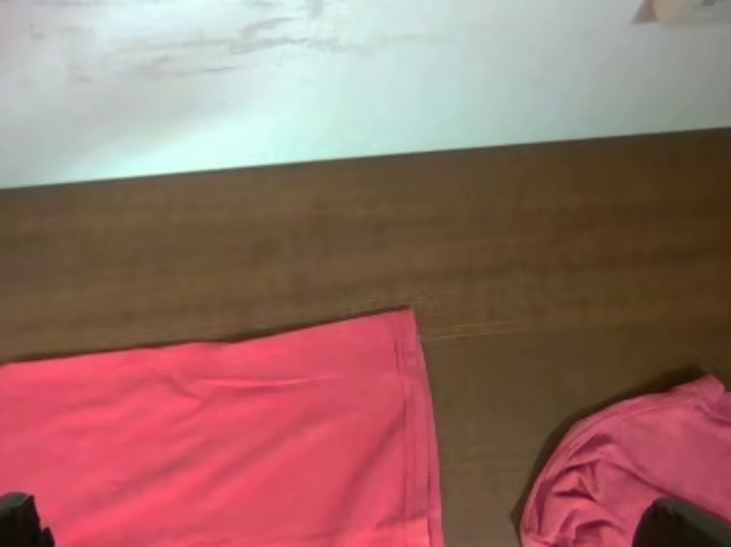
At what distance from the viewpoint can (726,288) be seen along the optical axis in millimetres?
466

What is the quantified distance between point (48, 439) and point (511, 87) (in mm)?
386

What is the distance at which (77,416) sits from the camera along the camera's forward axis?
16.27 inches

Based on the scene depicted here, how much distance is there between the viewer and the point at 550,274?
18.24 inches

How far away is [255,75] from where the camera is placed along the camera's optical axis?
388mm

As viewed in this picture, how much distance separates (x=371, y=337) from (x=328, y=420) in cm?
6.4

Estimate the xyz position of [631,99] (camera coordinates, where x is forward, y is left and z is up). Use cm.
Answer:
(46.3, -18.8, 12.3)

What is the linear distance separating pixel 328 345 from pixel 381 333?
0.038 m

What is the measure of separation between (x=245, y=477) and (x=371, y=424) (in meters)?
0.088

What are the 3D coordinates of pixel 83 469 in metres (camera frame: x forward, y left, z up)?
(0.402, 0.183, -0.127)

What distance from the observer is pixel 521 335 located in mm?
447

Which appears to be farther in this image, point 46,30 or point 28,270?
point 28,270

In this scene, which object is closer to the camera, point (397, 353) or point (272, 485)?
point (272, 485)

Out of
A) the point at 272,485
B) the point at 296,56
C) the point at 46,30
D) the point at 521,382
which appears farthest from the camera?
the point at 521,382

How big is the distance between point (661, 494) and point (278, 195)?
1.079 ft

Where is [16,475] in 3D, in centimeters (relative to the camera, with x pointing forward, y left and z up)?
(39.9, 22.6, -13.1)

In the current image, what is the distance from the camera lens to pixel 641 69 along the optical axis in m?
0.432

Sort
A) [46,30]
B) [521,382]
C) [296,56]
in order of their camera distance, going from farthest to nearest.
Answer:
1. [521,382]
2. [296,56]
3. [46,30]

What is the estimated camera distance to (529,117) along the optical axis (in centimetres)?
46.8

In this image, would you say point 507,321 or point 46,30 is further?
point 507,321

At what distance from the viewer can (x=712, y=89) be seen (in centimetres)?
46.4

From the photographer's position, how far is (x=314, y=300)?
1.473 feet

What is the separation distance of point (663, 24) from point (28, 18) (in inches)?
14.07
